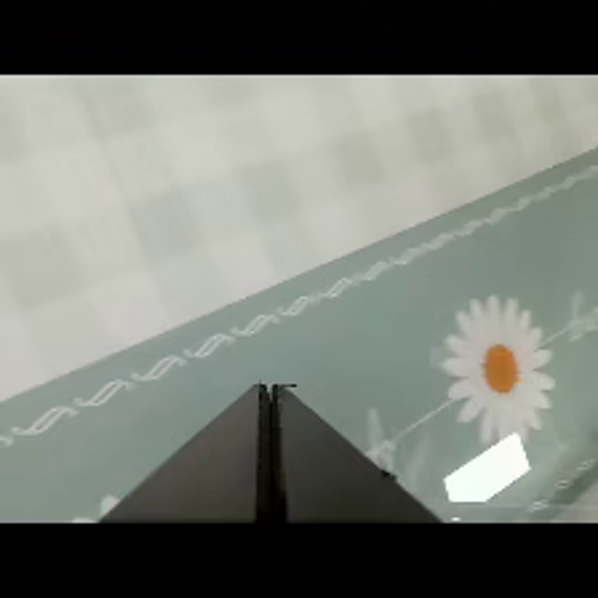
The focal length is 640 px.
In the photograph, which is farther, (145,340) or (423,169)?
(423,169)

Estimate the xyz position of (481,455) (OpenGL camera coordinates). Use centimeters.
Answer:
(15.4, -11.0, -48.4)

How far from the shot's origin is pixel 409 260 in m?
0.471

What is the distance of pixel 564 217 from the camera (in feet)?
1.856

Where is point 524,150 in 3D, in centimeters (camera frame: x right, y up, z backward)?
(21.0, 13.6, -54.8)

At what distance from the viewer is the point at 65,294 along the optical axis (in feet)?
1.143

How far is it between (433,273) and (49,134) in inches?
11.13

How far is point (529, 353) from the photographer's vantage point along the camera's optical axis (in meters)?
0.522

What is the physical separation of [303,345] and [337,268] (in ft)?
0.200

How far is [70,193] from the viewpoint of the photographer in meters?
0.356

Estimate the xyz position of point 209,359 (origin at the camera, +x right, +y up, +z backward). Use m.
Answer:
(-0.041, -0.030, -0.385)

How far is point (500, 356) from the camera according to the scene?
1.658 ft

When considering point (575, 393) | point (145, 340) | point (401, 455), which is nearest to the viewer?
point (145, 340)

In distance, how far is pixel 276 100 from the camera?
429 millimetres

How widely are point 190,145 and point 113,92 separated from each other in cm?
5.4

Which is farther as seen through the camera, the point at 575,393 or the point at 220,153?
the point at 575,393

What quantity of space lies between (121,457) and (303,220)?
191 millimetres

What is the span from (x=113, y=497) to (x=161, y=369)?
0.075 m

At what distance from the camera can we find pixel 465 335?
489 mm

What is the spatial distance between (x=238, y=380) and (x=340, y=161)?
0.172 m

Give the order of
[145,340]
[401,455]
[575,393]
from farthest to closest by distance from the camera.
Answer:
1. [575,393]
2. [401,455]
3. [145,340]

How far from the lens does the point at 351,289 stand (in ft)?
1.448

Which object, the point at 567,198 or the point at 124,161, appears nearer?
the point at 124,161
